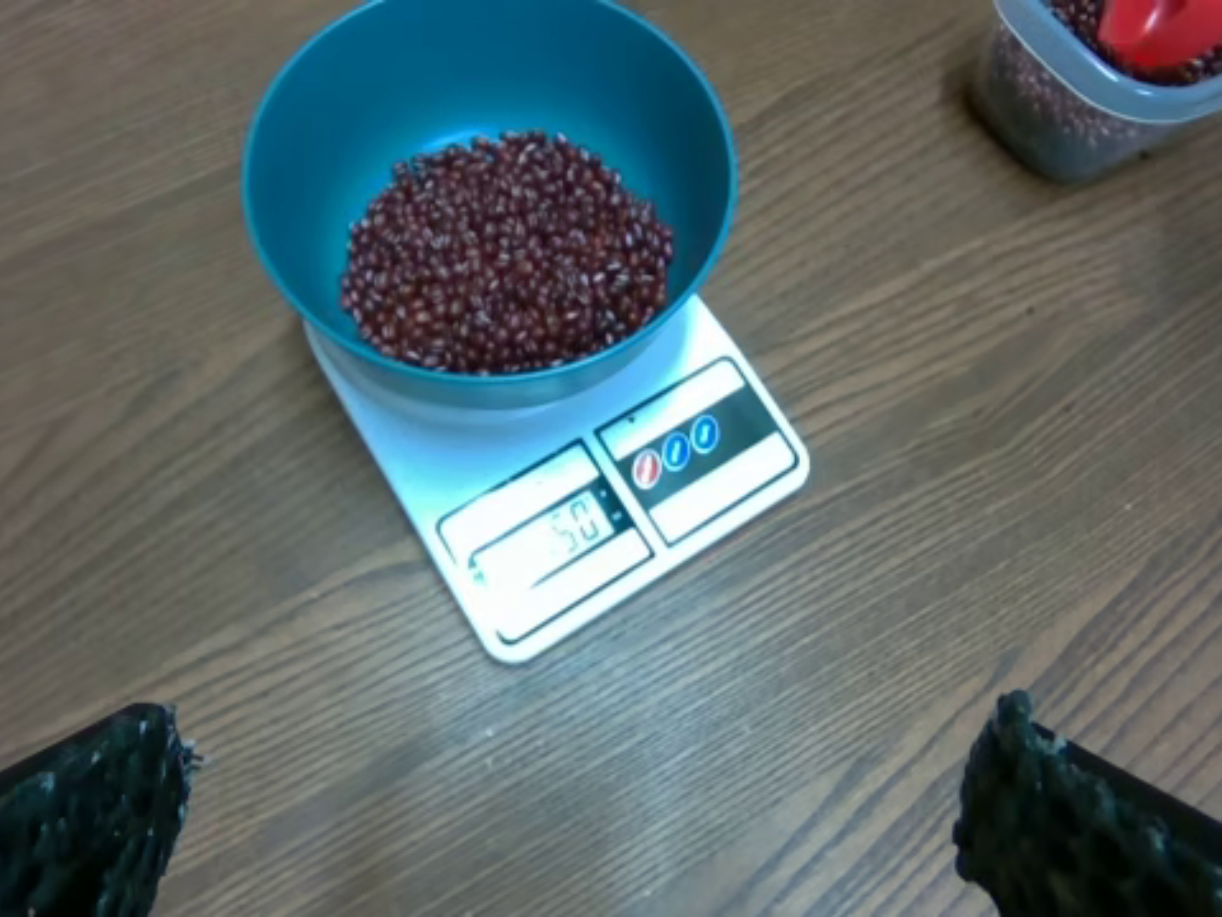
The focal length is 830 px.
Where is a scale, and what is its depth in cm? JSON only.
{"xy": [566, 495], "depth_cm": 32.7}
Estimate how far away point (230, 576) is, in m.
0.330
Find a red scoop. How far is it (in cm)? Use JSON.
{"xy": [1154, 39], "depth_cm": 38.5}
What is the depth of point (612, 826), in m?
0.304
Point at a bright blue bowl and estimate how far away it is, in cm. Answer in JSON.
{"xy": [423, 75], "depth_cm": 33.1}
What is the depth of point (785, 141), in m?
0.421
